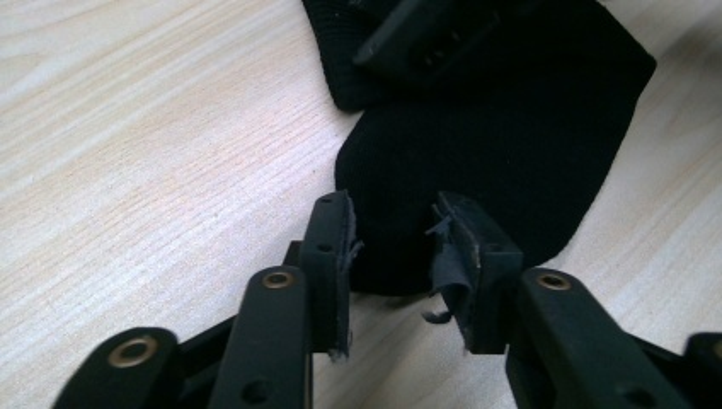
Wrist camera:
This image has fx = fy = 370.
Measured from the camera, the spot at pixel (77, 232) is 11.3 cm away.
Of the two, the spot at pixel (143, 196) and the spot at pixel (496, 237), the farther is the spot at pixel (143, 196).
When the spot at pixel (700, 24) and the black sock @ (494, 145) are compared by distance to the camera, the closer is the black sock @ (494, 145).
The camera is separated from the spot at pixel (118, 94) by 13.5 cm.
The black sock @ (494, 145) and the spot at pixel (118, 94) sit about 13.4 cm from each other.
